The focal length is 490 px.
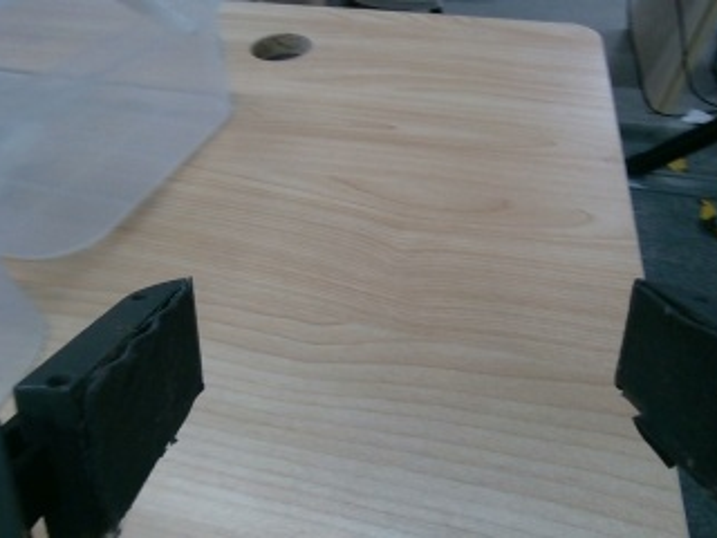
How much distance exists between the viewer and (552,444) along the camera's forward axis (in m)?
0.17

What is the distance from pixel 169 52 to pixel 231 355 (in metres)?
0.17

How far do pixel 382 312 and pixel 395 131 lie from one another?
0.473ft

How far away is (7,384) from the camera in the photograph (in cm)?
19.9

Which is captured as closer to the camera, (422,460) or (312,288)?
(422,460)

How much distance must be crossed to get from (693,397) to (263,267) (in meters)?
0.19

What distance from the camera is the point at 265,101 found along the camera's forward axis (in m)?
0.34

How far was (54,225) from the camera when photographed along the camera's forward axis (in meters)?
0.23

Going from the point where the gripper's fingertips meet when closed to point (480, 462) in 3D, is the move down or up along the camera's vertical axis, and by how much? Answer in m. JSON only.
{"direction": "down", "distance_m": 0.062}

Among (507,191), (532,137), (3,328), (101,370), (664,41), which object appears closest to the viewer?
(101,370)

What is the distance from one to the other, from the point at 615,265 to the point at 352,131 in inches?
6.87

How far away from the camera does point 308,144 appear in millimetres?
305

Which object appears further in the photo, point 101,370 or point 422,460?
point 422,460

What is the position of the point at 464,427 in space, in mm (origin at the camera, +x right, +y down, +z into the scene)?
(40, 59, 180)

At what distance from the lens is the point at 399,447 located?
0.18m

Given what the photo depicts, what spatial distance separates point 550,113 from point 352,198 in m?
0.15

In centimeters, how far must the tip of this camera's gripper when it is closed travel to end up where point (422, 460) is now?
8.7

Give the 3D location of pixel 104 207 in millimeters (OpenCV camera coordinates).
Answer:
(-126, -31, 242)

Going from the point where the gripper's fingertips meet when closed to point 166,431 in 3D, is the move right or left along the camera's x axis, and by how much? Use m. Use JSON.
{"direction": "left", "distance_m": 0.042}

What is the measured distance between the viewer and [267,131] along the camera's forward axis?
0.32m

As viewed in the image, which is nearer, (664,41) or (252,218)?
(252,218)

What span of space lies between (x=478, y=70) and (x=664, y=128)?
4.204 feet

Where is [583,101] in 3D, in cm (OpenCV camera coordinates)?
(15.3, -11.4, 32.8)

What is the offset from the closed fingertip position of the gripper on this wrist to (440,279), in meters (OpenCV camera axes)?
(0.028, -0.002, 0.116)

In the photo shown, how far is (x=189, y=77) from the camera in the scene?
0.914ft

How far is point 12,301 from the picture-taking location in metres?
0.20

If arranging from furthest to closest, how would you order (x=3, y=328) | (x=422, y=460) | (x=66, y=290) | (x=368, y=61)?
(x=368, y=61) → (x=66, y=290) → (x=3, y=328) → (x=422, y=460)
